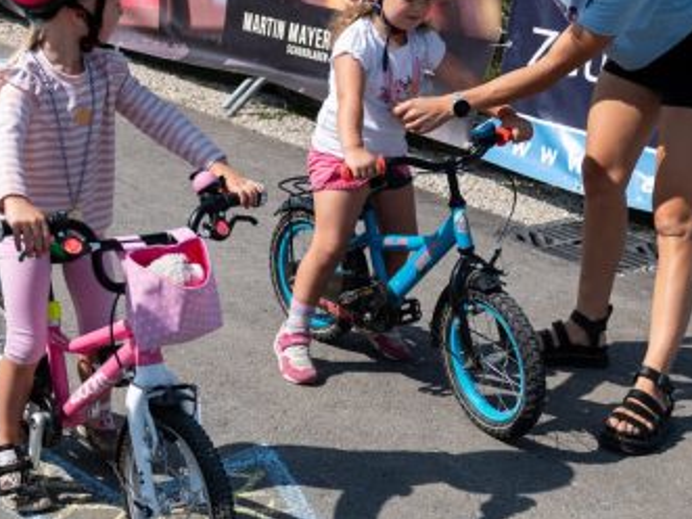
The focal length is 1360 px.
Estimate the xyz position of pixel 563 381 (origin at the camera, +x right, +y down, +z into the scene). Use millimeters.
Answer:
(870, 493, 5618)

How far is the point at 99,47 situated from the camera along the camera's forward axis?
3.89m

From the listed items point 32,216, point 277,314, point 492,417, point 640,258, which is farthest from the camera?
point 640,258

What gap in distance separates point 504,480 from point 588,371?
1.19m

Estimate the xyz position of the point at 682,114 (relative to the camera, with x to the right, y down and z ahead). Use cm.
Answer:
(124, -54, 522)

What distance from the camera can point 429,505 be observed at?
4.46m

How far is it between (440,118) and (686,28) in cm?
122

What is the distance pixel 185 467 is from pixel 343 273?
208 centimetres

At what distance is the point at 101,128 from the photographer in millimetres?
3941

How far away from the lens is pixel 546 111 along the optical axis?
802 centimetres

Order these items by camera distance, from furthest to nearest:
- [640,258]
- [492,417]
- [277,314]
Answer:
[640,258] → [277,314] → [492,417]

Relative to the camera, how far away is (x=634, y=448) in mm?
4996

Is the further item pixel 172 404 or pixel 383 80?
pixel 383 80

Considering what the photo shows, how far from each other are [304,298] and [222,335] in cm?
54

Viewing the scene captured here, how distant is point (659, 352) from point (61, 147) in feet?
8.12

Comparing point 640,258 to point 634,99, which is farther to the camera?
point 640,258

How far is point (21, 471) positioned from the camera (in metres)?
4.01

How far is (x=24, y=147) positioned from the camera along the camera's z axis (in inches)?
149

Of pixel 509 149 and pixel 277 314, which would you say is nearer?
pixel 277 314

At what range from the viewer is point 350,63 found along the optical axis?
5024mm

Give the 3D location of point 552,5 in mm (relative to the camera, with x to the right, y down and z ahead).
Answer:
(1169, -1448, 7899)

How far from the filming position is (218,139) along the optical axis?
8.99 m

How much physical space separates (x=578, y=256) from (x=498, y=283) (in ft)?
7.99
